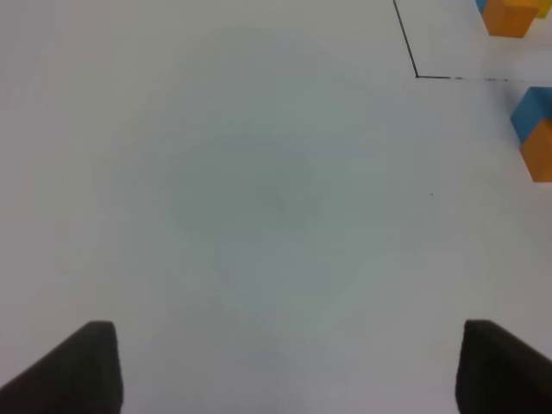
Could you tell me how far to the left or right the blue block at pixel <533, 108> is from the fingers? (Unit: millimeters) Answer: 226mm to the right
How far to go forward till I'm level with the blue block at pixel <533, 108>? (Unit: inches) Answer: 14.6in
